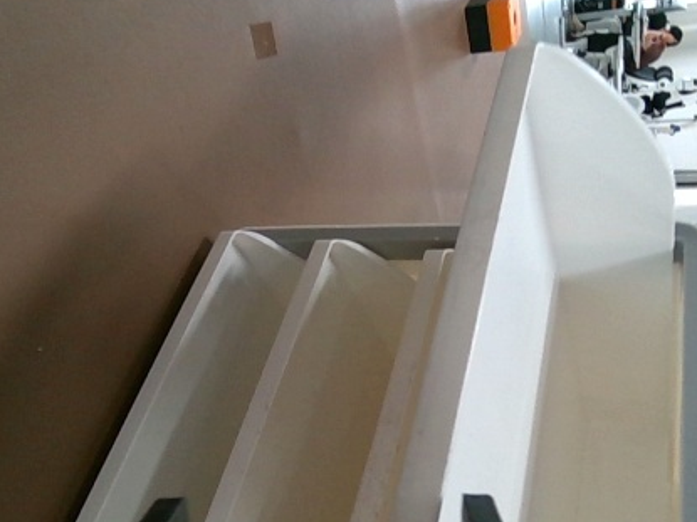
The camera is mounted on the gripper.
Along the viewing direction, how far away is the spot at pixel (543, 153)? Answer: 26.9 centimeters
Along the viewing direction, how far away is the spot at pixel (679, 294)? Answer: 29.9 centimeters
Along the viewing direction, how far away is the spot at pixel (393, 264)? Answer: 38.7 centimeters
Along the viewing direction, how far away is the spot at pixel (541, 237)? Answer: 29.6 centimeters
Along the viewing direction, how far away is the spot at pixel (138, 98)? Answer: 36.3 centimeters
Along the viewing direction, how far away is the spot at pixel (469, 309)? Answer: 18.2 centimeters
